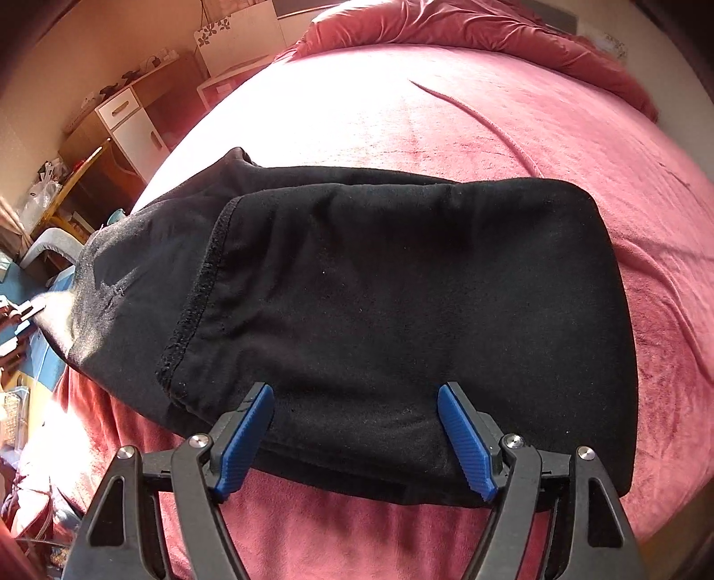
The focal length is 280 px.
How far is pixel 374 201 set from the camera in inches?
5.47

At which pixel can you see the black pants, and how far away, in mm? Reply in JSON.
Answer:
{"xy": [379, 312], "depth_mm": 132}

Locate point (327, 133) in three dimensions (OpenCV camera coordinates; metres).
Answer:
(-0.031, -0.205, 0.272)

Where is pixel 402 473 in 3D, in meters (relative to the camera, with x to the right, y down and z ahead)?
(0.020, 0.069, 0.100)

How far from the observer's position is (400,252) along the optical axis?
0.450ft

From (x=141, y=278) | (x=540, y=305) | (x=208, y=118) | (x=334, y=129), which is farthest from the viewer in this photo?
(x=208, y=118)

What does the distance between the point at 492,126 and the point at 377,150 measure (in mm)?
149

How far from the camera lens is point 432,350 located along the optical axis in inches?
4.86

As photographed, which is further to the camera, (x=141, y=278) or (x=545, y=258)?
(x=141, y=278)

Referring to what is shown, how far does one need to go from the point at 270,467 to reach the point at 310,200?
14.6 cm

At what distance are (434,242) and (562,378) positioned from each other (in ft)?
0.308

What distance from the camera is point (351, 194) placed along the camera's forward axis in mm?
143

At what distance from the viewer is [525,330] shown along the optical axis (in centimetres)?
11.3

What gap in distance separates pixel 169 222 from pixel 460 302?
23.2cm

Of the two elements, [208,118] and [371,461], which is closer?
[371,461]

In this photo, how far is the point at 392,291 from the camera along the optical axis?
13.4 cm

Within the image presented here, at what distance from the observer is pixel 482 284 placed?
0.419 ft

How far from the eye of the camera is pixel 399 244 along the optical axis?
0.137 metres
